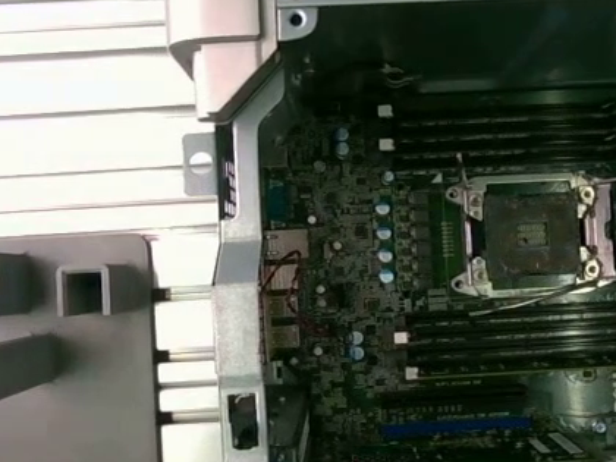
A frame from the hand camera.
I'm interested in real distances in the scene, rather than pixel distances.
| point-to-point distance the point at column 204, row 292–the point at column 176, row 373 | 55mm. |
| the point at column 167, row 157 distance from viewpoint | 390mm. |
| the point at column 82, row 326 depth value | 380mm. |
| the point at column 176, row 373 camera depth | 380mm. |
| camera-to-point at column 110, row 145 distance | 392mm. |
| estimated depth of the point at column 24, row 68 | 399mm. |
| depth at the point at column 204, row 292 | 383mm. |
